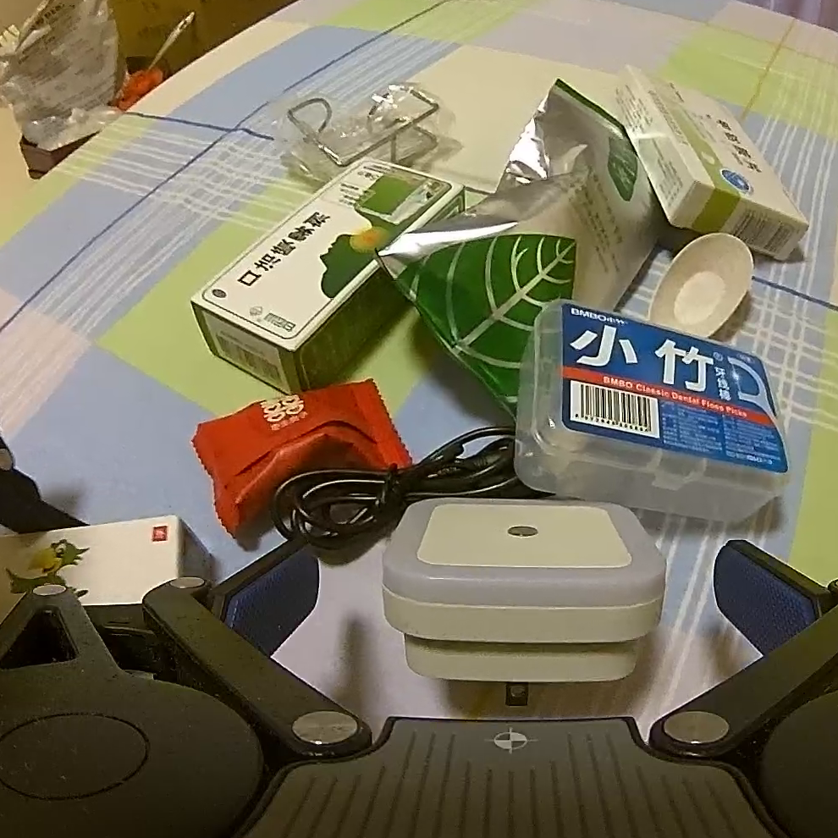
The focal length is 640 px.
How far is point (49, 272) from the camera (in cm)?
27.2
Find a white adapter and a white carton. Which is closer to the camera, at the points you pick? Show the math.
White adapter: at (494, 589), depth ≈ 12.4 cm
White carton: at (711, 180), depth ≈ 25.0 cm
Depths: 12.4 < 25.0
Closer to the camera: white adapter
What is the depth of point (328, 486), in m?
0.188
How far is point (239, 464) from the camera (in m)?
0.187
